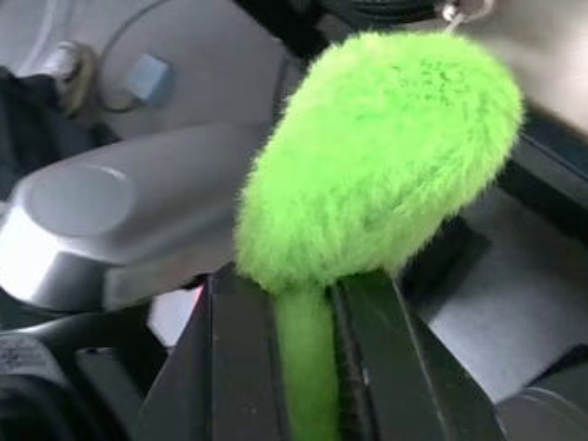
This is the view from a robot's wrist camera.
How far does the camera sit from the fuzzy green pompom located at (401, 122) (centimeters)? 7.5 cm.
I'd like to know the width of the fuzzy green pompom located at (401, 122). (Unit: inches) 0.9 in.
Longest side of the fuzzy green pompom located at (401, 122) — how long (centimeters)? 3.5 cm.
